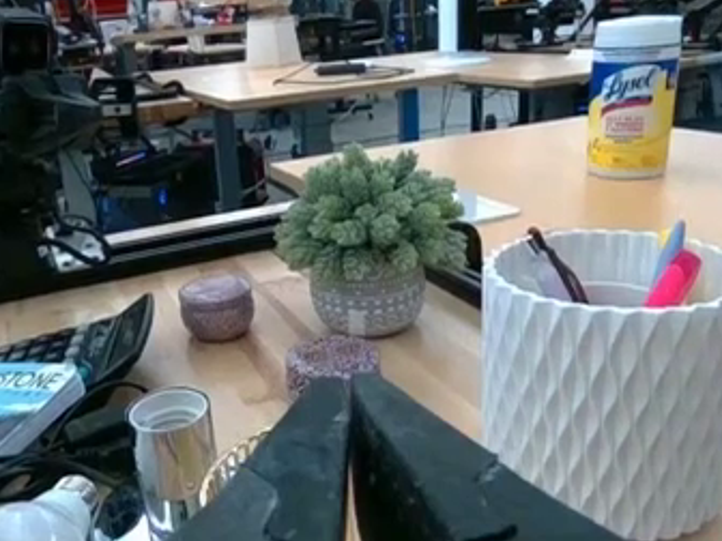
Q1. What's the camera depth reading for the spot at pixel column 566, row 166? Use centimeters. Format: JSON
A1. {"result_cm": 109.4}

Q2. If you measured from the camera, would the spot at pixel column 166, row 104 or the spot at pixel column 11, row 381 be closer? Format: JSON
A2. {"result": "spot at pixel column 11, row 381"}

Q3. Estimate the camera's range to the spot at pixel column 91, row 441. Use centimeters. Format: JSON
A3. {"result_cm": 38.9}

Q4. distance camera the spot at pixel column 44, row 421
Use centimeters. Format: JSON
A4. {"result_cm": 40.2}

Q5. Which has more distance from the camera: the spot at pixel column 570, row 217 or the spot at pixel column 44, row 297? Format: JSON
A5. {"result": "spot at pixel column 570, row 217"}

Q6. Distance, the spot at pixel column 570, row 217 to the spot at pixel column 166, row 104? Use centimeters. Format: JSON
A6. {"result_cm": 151.4}

